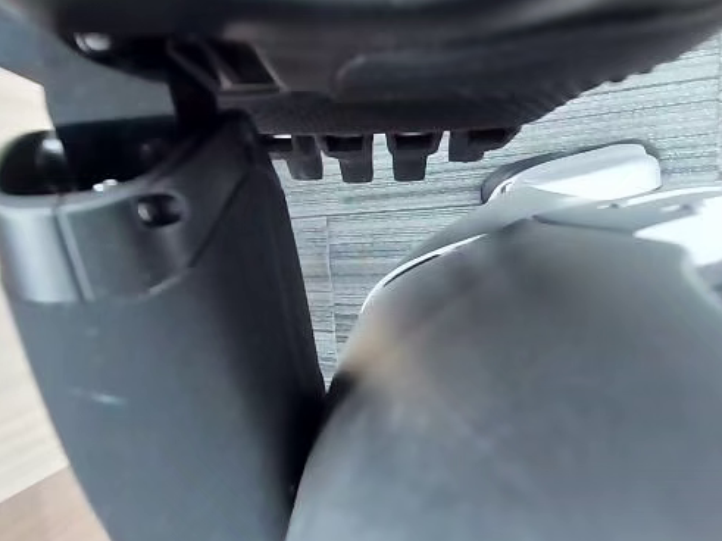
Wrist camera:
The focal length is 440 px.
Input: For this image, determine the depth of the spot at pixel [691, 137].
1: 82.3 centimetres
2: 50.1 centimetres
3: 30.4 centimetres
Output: 2
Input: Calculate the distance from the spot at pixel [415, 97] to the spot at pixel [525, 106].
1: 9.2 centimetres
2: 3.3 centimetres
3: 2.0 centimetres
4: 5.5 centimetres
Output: 3
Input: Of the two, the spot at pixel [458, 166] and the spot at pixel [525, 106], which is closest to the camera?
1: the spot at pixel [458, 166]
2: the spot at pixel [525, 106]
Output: 2
